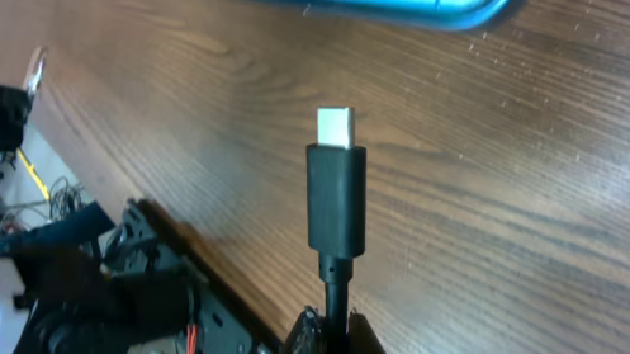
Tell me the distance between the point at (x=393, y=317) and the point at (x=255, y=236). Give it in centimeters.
15.3 centimetres
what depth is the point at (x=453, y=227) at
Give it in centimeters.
26.8 centimetres
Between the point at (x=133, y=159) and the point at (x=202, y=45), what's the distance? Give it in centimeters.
17.6 centimetres
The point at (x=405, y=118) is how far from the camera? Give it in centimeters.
29.7 centimetres
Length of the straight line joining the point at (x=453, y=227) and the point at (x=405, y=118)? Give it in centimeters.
8.6 centimetres
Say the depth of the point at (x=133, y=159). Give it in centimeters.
53.0 centimetres
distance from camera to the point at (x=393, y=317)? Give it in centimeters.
29.1 centimetres
